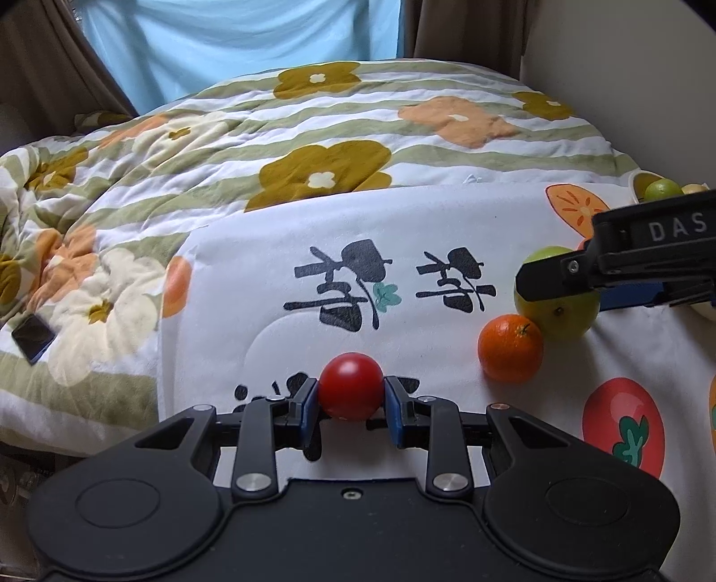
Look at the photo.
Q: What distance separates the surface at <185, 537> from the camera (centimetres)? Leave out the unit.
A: 4.2
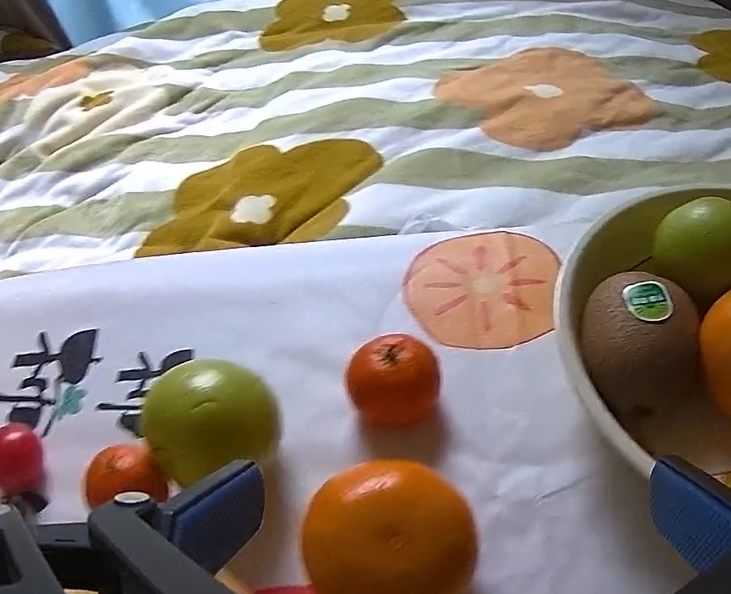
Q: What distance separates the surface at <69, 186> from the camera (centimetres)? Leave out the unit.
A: 82.2
